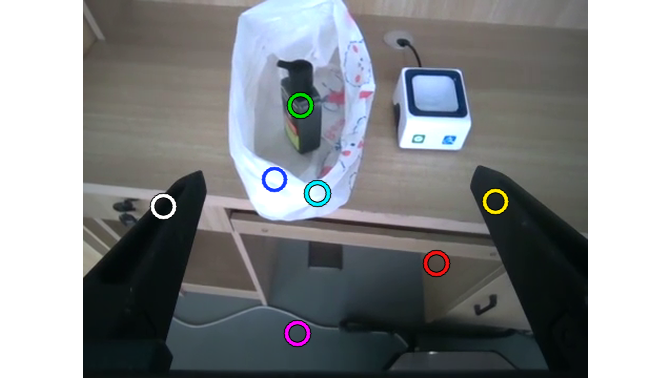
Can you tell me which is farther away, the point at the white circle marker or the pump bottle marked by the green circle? the pump bottle marked by the green circle
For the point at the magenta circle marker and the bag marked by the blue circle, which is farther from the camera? the point at the magenta circle marker
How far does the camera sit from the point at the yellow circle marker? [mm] 114 millimeters
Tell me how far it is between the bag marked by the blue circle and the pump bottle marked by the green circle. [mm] 112 millimeters
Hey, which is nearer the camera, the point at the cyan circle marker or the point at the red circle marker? the point at the cyan circle marker
